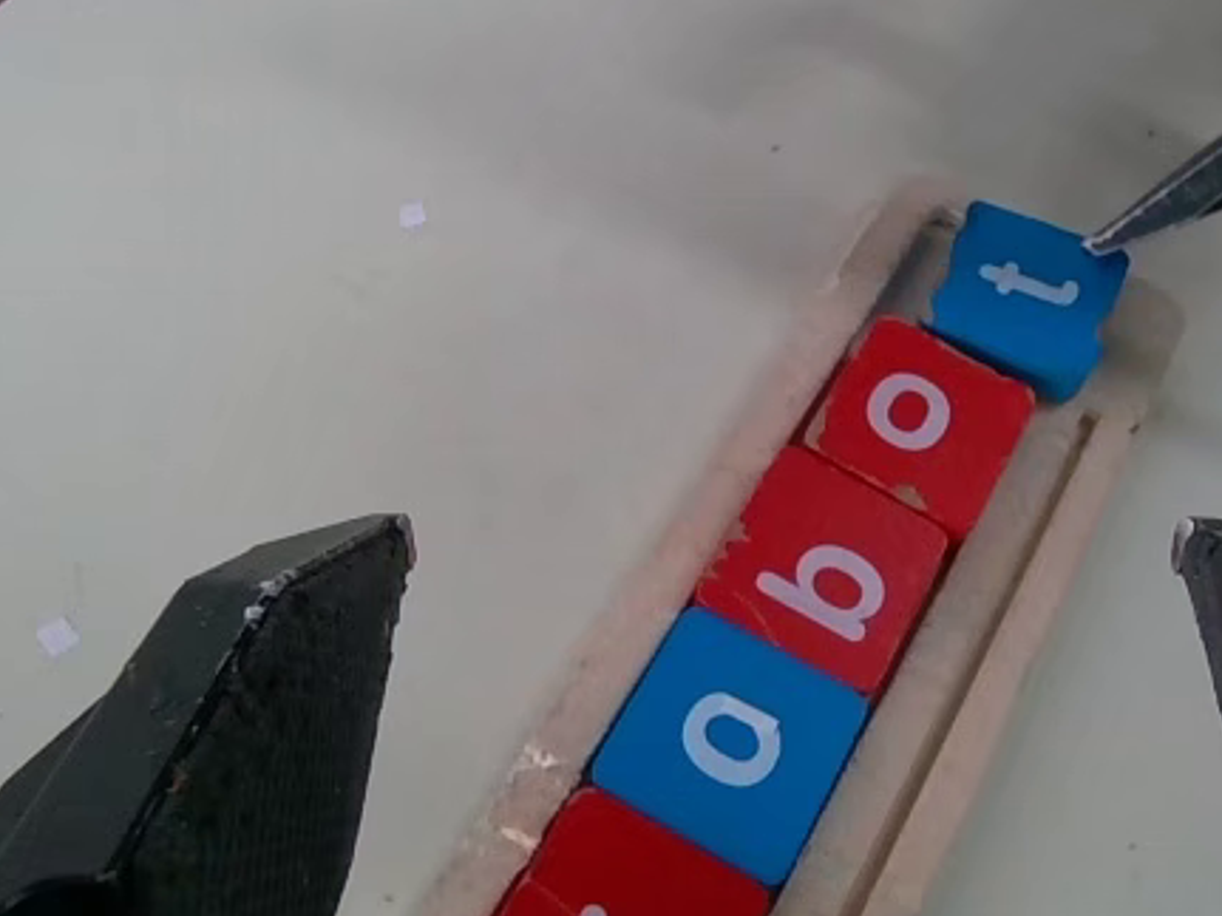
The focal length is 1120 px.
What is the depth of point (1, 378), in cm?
17.6
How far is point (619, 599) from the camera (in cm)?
17.0
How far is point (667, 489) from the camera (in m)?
0.179
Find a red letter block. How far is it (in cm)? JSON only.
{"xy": [917, 415], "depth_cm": 18.4}
